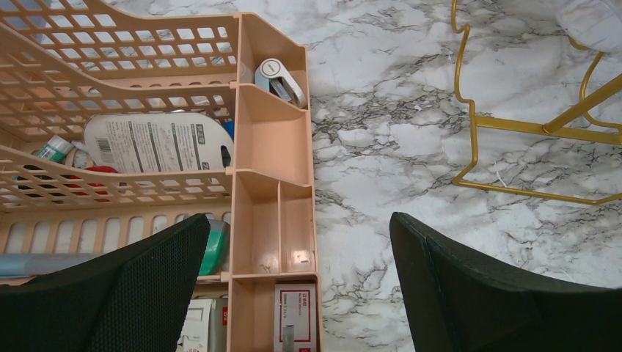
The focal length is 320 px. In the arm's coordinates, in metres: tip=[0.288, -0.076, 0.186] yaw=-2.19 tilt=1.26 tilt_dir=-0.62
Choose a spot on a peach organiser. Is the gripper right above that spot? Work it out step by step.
Peach organiser: at (96, 60)
Going straight down, the gripper lands at: (304, 264)
Error right in the image ≈ -0.229 m
Error up in the image ≈ 0.213 m
Image right, in the arm's axes = (cos(yaw), sin(yaw)) = (cos(-2.19), sin(-2.19)) = (-0.580, -0.814)
Image up, in the arm's axes = (-sin(yaw), cos(yaw)) = (0.814, -0.580)
Move = error right × image right + error up × image up = -0.229 × (-0.580, -0.814) + 0.213 × (0.814, -0.580) = (0.306, 0.063) m
Target = tip + move = (0.288, -0.076) + (0.306, 0.063) = (0.594, -0.013) m
Length of the move = √(0.306² + 0.063²) = 0.312 m
Lined up (within 0.02 m)? 0.312 ≥ 0.02, so no
